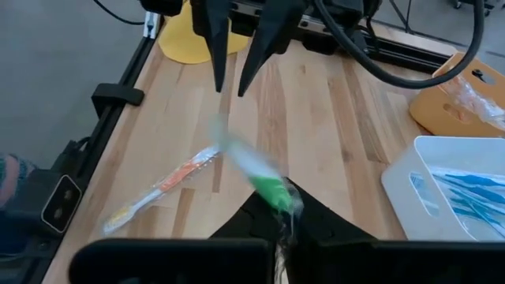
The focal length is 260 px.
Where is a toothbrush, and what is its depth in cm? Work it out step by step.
Pixel: (123, 215)
Opposite edges: (102, 230), (217, 149)
Apparent span = √((217 − 102)² + (230 − 149)²) = 141 px
True span ≈ 15.6 cm
Distance from the camera = focal length × true span / apparent span = 260 × 15.6 / 141 = 28.8 cm
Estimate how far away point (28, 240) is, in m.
0.232
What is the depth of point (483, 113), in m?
0.390
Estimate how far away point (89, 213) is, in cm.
26.0
